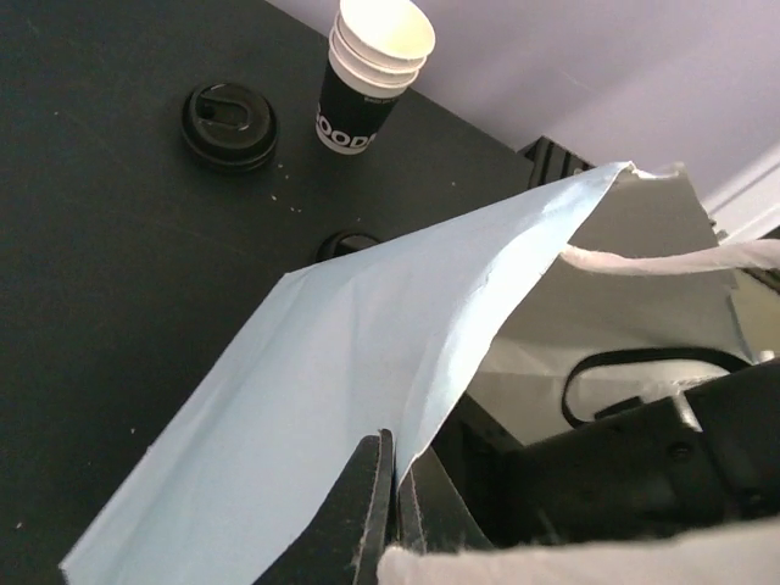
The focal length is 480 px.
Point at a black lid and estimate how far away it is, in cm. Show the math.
Location: (228, 121)
Opposite edges: (182, 127), (277, 127)
Size in the image = 277 - 182 = 95 px
Real size ≈ 8.3 cm
Depth = focal length × real size / size in the image = 480 × 8.3 / 95 = 41.9 cm
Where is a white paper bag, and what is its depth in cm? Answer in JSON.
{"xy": [367, 341], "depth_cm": 13.4}
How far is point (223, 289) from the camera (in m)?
0.404
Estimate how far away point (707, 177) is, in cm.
64.8
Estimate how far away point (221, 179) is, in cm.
44.9
